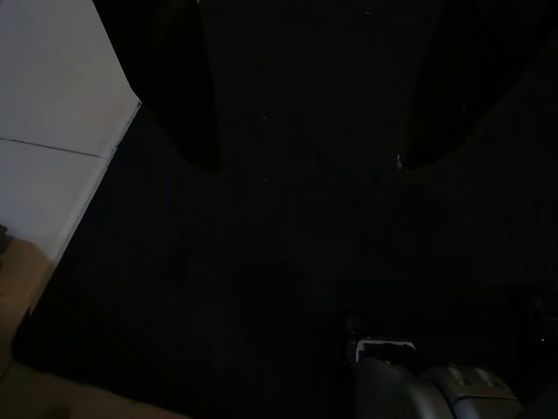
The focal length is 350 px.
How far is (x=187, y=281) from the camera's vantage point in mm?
555

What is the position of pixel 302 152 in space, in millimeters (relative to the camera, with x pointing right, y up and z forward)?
(42, 115, 636)

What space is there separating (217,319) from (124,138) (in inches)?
16.34

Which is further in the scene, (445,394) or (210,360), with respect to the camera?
(210,360)

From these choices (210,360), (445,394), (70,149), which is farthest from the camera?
(70,149)

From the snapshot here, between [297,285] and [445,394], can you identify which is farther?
[297,285]

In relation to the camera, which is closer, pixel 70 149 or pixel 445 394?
pixel 445 394

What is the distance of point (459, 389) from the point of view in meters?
0.216

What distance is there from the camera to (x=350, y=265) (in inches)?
21.57

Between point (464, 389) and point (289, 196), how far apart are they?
1.396 ft

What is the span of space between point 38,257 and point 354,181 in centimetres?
57.3

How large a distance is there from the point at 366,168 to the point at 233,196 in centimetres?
24.2

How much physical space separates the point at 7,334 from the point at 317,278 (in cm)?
50.6

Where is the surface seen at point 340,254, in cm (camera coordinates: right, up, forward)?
(9.8, -6.4, 55.8)

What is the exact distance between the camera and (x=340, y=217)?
58.4 cm

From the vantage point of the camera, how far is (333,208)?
591 mm

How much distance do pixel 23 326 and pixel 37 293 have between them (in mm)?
54

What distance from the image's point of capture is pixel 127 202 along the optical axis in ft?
2.059

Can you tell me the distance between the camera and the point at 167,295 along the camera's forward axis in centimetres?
54.7

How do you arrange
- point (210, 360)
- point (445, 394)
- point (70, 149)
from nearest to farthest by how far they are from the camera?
1. point (445, 394)
2. point (210, 360)
3. point (70, 149)

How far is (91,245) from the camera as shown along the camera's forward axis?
1.958 feet

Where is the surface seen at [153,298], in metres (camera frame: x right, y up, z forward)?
(-0.200, -0.133, 0.547)

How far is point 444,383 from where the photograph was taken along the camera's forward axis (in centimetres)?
22.3
